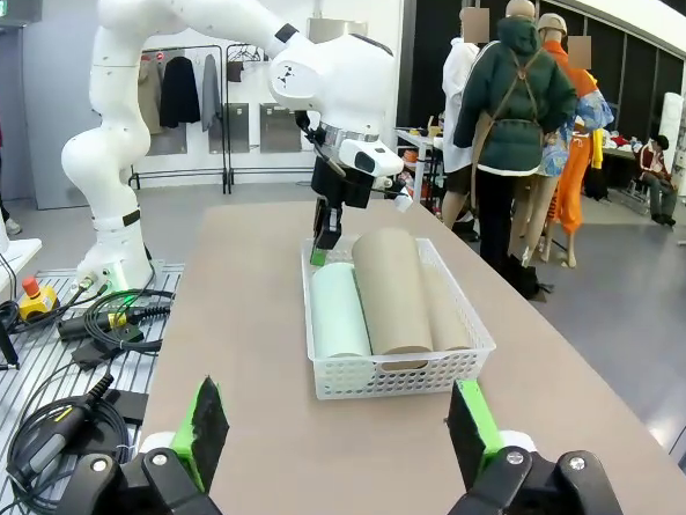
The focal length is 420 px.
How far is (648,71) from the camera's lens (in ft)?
13.691

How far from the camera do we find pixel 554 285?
249.6 centimetres

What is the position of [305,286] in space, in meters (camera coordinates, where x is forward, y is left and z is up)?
(0.573, 0.051, -0.040)

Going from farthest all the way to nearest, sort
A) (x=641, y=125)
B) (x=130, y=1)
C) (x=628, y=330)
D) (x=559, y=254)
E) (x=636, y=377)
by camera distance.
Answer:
(x=641, y=125)
(x=559, y=254)
(x=628, y=330)
(x=636, y=377)
(x=130, y=1)

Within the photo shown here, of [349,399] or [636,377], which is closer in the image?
[349,399]

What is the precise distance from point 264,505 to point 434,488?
162 millimetres

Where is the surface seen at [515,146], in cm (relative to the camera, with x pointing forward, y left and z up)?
(179.9, -80.1, 51.8)

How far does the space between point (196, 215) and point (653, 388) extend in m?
3.331

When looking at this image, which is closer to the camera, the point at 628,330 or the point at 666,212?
the point at 628,330

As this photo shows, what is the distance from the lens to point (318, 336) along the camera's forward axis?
47.1 cm

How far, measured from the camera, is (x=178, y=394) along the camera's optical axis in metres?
0.457

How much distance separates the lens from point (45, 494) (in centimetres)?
41.3

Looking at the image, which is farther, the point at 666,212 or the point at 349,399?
the point at 666,212

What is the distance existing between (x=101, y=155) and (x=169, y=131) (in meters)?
3.311

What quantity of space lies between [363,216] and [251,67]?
3.151 metres

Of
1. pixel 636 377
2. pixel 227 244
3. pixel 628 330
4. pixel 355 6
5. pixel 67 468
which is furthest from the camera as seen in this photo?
pixel 355 6

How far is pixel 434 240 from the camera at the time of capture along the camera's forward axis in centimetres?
90.7

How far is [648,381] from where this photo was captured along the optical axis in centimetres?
165.2

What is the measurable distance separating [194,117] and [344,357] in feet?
12.243

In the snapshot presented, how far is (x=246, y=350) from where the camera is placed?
1.783 feet

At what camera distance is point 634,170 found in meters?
4.411

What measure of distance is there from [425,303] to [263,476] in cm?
25.7

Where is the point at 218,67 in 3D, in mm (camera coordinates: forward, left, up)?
(3492, 1144, 1755)
